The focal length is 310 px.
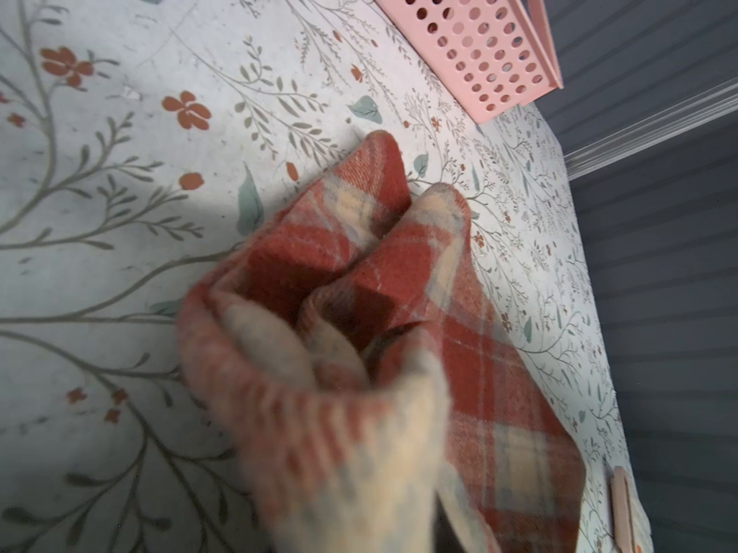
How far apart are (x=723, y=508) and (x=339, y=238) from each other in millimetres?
651

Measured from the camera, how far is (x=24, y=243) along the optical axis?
0.081 meters

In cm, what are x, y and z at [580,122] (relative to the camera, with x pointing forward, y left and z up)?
(62.2, -41.5, 28.4)

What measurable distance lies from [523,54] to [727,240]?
495mm

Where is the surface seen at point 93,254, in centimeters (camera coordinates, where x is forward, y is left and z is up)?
(9.1, 8.4, 0.6)

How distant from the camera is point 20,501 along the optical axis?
71 millimetres

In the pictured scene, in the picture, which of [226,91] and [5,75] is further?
[226,91]

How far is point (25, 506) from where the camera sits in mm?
72

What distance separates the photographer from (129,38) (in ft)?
0.370

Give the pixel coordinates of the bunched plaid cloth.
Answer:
(349, 384)

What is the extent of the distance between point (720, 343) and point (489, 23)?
0.558m

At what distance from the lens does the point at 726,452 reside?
443 millimetres

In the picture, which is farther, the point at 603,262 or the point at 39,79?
the point at 603,262

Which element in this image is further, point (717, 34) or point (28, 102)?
point (717, 34)

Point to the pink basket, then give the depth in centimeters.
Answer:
[487,47], 27.4 centimeters

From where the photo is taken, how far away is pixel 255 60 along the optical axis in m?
0.153

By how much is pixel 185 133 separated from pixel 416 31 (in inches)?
9.20

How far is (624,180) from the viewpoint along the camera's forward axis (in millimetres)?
629

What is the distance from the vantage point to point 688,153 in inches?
22.42
